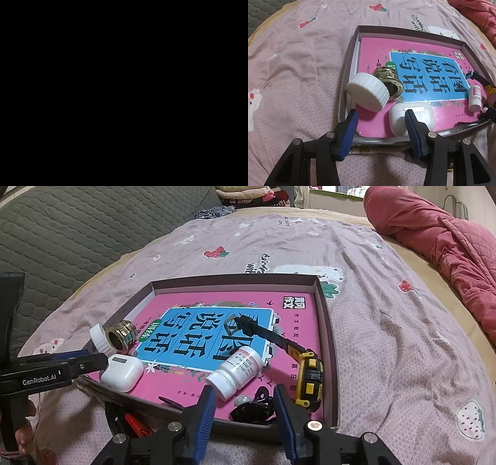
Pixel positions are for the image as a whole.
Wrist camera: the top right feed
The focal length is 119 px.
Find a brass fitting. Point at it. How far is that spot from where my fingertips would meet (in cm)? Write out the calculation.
Where the fingertips would meet: pixel (382, 112), depth ≈ 13.1 cm
Brass fitting: pixel (388, 78), depth ≈ 14.2 cm
Ahead = object depth - fingertip depth = 14.2 - 13.1 = 1.1 cm
Right of the fingertips ≈ 0.7 cm
Down from the fingertips ≈ -3.8 cm
Total distance = sqrt(ahead^2 + right^2 + down^2) = sqrt(1.1^2 + 0.7^2 + (-3.8)^2) = 4.0 cm
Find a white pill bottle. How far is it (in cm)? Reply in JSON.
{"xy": [475, 98], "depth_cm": 16.1}
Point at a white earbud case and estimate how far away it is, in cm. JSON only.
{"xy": [398, 118], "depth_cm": 13.0}
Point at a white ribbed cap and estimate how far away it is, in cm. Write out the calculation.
Location: (368, 93)
Opposite edges: (349, 80), (386, 102)
Apparent size = sqrt((386 - 349)^2 + (102 - 80)^2) = 43 px
Physical size ≈ 4.6 cm
Depth = focal length * physical size / apparent size = 119 * 4.6 / 43 = 12.7 cm
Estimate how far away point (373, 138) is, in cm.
11.7
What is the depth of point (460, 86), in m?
0.200
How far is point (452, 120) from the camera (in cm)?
15.5
